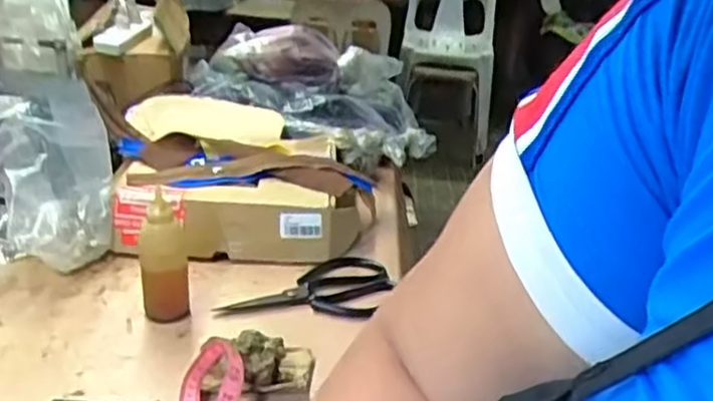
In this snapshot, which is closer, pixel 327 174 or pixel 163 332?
pixel 163 332

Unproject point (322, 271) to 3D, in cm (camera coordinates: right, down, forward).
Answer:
(-4.0, 8.4, 86.0)

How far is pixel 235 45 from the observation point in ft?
3.638

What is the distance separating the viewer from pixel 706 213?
184mm

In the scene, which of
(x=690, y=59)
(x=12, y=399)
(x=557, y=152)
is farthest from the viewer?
(x=12, y=399)

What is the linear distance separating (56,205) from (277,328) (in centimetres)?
28.3

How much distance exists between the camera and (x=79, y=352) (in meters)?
0.719

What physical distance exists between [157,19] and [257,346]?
635 mm

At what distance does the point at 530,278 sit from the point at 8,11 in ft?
3.252

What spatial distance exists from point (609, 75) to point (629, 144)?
2.3 cm

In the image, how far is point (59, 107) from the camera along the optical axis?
80.6 cm

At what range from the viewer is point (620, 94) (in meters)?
0.224

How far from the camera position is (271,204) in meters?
0.875

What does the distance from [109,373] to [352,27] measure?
7.738ft

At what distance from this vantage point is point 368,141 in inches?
41.43

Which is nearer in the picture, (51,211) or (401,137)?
(51,211)

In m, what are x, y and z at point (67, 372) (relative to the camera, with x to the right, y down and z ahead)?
(-0.276, 0.165, 0.694)

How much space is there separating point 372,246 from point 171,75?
17.88 inches

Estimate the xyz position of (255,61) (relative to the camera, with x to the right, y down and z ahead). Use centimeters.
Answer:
(-15.4, -21.3, 111.1)

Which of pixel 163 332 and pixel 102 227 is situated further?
pixel 102 227

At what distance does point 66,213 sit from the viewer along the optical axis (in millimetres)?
814

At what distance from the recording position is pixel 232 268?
85.5 centimetres

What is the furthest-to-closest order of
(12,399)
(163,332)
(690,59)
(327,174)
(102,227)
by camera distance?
(327,174) → (102,227) → (163,332) → (12,399) → (690,59)
